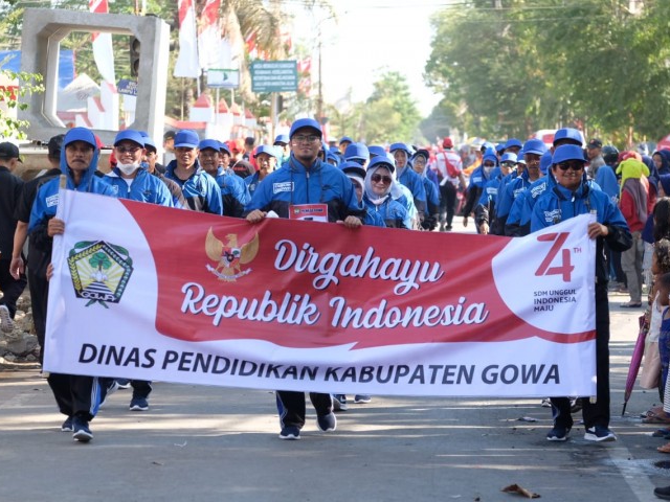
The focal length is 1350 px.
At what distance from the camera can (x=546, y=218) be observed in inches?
358

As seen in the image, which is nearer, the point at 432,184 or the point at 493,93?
the point at 432,184

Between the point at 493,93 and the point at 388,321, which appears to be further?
the point at 493,93

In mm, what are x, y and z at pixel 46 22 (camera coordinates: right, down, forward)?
(-3747, -2972, 17567)

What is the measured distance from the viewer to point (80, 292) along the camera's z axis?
8711 millimetres

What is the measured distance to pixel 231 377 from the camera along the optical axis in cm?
865

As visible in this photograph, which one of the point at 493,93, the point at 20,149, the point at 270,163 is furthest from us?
the point at 493,93

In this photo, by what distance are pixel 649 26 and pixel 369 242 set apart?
115 ft

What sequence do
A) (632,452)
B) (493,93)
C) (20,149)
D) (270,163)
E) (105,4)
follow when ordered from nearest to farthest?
(632,452) → (270,163) → (20,149) → (105,4) → (493,93)

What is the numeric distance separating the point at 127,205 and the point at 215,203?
2861 millimetres

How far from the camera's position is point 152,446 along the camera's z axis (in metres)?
8.68

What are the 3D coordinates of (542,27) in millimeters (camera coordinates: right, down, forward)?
(7709, -8292, 49993)

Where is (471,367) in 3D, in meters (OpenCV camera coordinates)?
(0.87, 0.74, 8.59)

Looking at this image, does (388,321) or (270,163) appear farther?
(270,163)

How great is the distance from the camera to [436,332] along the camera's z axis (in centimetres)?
867

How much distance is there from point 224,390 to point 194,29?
2164 centimetres

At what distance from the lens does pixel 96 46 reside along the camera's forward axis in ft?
98.5

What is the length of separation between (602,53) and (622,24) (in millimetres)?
1146

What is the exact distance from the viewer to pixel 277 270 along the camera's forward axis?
8.80 m

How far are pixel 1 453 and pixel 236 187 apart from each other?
201 inches

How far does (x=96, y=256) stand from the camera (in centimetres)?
874

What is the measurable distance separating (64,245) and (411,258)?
2256 mm

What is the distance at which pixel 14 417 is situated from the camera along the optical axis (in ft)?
32.2
